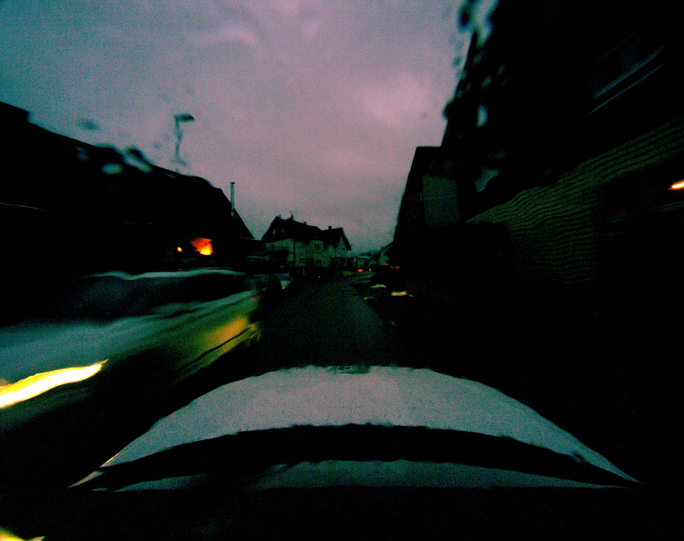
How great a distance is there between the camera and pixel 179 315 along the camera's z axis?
3150mm

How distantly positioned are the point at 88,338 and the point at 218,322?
4.60 feet

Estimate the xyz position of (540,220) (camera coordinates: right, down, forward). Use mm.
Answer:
(5420, -1338, 7171)

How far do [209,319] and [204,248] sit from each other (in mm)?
19774

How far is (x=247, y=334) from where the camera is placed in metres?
4.63

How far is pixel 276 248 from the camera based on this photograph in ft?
154

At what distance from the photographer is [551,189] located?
679 cm

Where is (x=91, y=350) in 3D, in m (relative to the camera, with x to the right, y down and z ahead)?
(-2.32, 0.73, 2.33)

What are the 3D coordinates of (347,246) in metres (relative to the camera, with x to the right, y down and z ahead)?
(0.15, -6.44, 74.27)

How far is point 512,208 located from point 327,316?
6993 millimetres

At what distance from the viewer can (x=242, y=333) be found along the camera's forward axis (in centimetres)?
434

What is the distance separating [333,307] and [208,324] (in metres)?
7.47

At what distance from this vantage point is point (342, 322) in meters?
7.60

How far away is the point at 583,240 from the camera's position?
235 inches

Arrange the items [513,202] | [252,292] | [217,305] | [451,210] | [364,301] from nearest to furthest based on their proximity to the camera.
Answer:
1. [217,305]
2. [252,292]
3. [513,202]
4. [364,301]
5. [451,210]

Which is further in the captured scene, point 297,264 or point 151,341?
point 297,264

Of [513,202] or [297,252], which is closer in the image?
[513,202]

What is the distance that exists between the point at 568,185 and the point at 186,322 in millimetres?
8448

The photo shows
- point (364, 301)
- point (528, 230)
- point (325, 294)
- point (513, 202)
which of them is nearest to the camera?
point (528, 230)

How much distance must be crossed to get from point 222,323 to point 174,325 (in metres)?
0.86

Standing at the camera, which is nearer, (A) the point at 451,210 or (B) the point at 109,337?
(B) the point at 109,337

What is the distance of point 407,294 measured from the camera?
44.0ft

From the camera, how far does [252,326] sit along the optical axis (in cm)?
480
